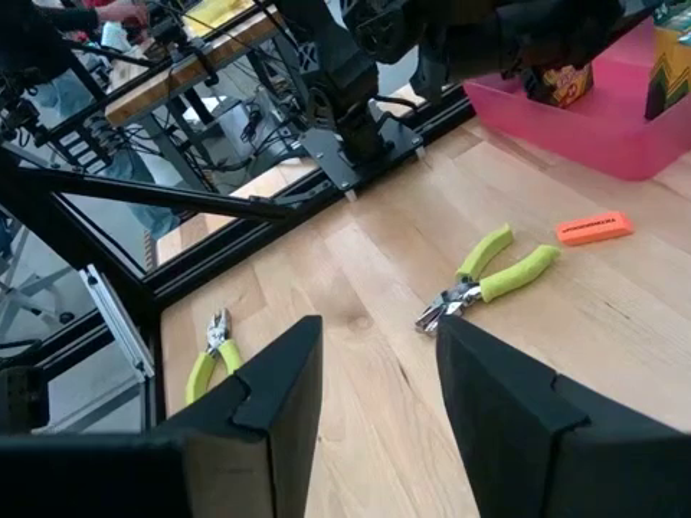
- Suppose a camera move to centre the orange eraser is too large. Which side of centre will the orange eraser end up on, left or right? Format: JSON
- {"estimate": "left"}
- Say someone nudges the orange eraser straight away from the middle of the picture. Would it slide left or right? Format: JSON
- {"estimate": "right"}
